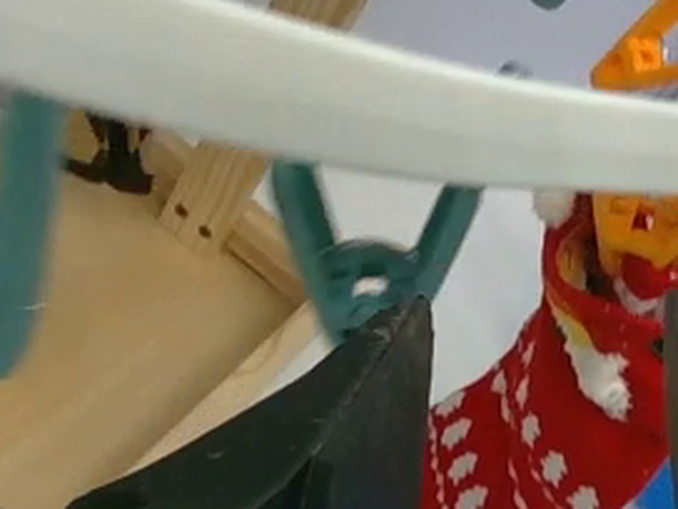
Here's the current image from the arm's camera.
The 3D distance between the spot at pixel 661,228 and the spot at pixel 130,395 comes to 48.7 cm.
In this image, the depth of the spot at pixel 213,452 is roughly 9.3 cm.
The distance of the spot at pixel 477,397 from the spot at pixel 579,8 is about 64.8 cm.
Seen from the camera, the spot at pixel 405,482 lies at a depth of 12.9 cm.
The depth of the spot at pixel 579,8 is 88.0 cm.
The camera is separated from the spot at pixel 130,395 by 65.7 cm.
Along the camera's viewing axis, the spot at pixel 439,447 is 34.1 cm out.
Measured in 3D, the distance from the spot at pixel 439,447 to the spot at pixel 213,452 is 25.7 cm.
